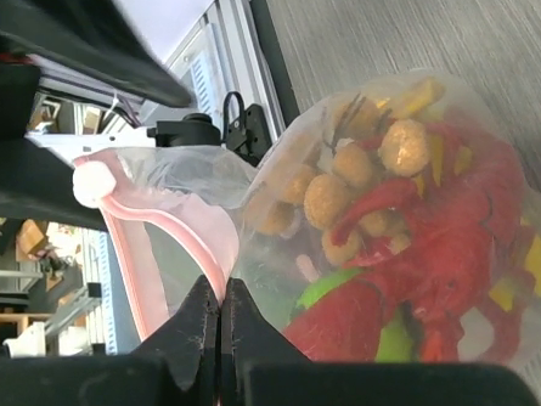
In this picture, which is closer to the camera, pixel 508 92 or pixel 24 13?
pixel 24 13

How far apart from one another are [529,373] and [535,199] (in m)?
0.12

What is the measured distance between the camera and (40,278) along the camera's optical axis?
3194mm

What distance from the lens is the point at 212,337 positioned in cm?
9.3

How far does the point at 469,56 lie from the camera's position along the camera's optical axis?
41.0 cm

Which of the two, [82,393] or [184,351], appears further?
[184,351]

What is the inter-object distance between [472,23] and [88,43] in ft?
1.14

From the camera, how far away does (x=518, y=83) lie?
378mm

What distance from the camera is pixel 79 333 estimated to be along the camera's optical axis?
2.880 feet

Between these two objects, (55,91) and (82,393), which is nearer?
(82,393)

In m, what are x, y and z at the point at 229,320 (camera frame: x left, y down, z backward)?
(0.009, 0.026, -0.102)

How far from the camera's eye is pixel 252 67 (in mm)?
621

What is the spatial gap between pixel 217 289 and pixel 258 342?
3.8cm

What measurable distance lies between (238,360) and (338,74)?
46.9 centimetres

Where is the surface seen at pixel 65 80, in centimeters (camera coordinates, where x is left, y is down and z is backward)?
(32.6, -19.4, -74.1)

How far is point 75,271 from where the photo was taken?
2722 mm

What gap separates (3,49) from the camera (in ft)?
0.67

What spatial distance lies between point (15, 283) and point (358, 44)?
349.5 cm

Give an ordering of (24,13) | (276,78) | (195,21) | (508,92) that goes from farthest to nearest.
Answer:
(195,21) > (276,78) > (508,92) > (24,13)

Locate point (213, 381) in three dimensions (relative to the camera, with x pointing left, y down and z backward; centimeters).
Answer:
(1.0, 3.0, -7.9)

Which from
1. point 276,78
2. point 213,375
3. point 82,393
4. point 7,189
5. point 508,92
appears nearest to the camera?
point 82,393

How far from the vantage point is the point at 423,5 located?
17.71 inches

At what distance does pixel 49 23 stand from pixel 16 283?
367.3 centimetres
